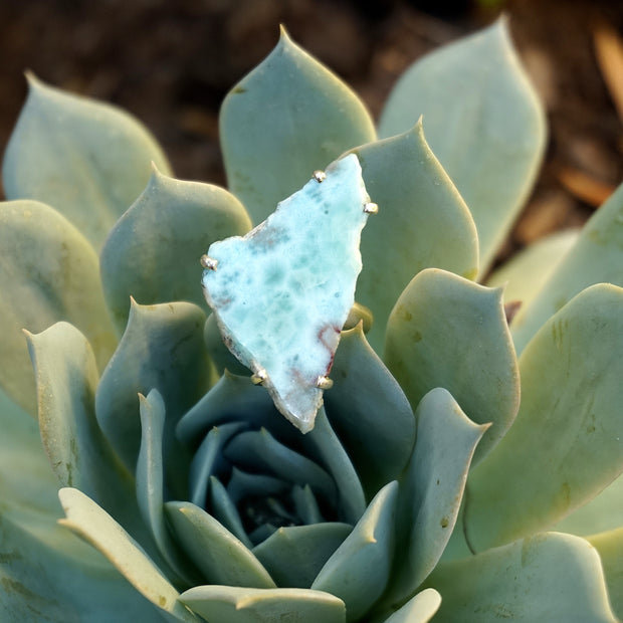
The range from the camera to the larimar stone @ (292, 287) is 18.6cm.
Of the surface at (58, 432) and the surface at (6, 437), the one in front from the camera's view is the surface at (58, 432).
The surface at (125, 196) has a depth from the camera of 24.6cm.
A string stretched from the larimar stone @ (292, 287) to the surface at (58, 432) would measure 3.8cm.
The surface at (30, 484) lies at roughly 22.3cm from the camera.
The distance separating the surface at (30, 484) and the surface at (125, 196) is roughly 5.7cm.
